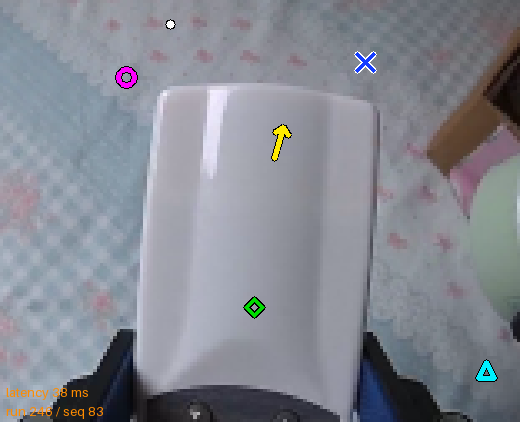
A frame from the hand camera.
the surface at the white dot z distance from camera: 36.2 cm
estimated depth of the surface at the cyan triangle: 29.2 cm
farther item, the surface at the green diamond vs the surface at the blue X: the surface at the blue X
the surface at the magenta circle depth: 34.5 cm
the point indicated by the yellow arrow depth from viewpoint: 10.3 cm
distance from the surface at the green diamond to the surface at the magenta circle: 30.0 cm
